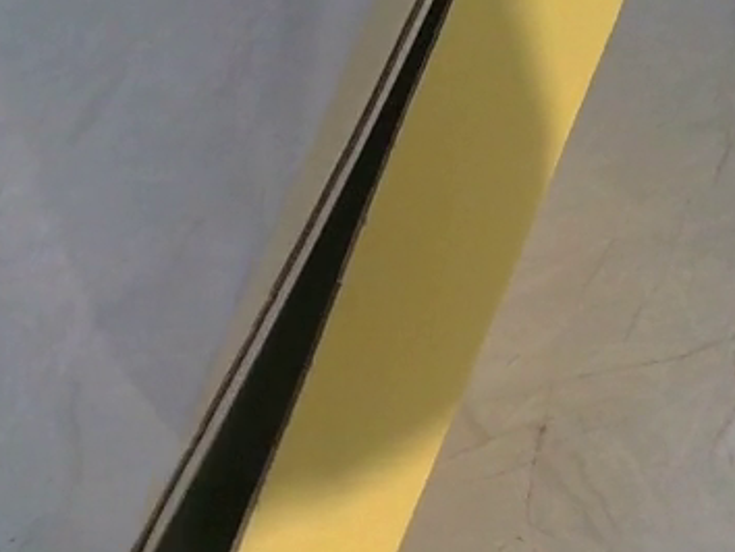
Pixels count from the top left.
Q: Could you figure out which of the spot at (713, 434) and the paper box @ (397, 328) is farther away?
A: That's the spot at (713, 434).
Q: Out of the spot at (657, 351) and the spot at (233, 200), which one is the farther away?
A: The spot at (233, 200) is more distant.
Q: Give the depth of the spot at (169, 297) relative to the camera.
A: Somewhere near 30.3 cm.
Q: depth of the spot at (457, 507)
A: Close to 22.9 cm.
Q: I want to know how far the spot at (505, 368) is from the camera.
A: 24.2 cm.
